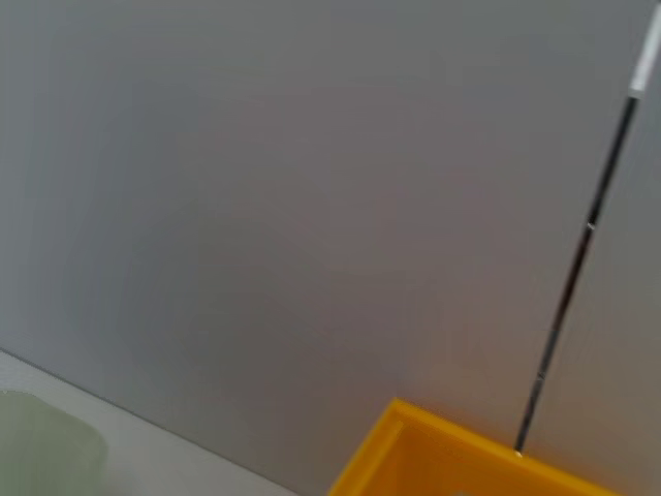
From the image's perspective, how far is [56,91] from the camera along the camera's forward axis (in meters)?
0.386

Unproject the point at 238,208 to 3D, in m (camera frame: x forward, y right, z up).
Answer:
(0.371, -0.059, 0.024)

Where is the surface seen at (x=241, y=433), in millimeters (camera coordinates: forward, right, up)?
(451, -69, -132)

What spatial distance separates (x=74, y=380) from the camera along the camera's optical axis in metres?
0.498

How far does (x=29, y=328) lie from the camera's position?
19.38 inches

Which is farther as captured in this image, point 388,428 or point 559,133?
point 388,428

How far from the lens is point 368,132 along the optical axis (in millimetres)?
323

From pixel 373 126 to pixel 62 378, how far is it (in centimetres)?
34.2

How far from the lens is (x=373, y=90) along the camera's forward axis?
0.313m

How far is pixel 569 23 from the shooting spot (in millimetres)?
272

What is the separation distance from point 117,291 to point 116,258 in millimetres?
27

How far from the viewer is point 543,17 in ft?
0.900

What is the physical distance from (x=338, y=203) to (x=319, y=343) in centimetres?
9.8

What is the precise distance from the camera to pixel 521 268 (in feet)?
1.061

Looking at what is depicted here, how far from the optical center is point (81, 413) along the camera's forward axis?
1.563 feet

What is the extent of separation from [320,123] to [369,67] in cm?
4.0

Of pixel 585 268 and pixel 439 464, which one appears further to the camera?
pixel 439 464

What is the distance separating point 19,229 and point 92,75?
5.43 inches

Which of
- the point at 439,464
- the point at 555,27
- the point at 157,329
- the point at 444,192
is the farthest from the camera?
the point at 157,329

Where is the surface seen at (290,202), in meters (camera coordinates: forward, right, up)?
(0.357, -0.027, 0.027)

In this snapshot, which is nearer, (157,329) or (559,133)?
(559,133)

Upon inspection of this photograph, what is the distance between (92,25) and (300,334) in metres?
0.217

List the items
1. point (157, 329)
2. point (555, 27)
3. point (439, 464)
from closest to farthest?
point (555, 27) < point (439, 464) < point (157, 329)
